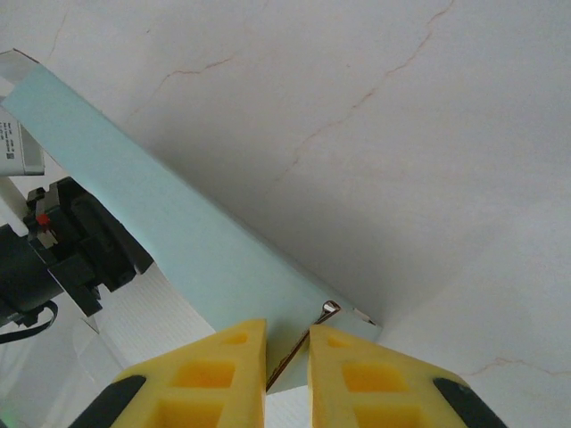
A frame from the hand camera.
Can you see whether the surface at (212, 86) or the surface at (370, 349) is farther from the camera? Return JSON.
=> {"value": "surface at (212, 86)"}
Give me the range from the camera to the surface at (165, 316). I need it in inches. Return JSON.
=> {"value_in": 11.4}
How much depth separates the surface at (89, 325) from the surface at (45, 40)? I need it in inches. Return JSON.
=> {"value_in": 3.4}
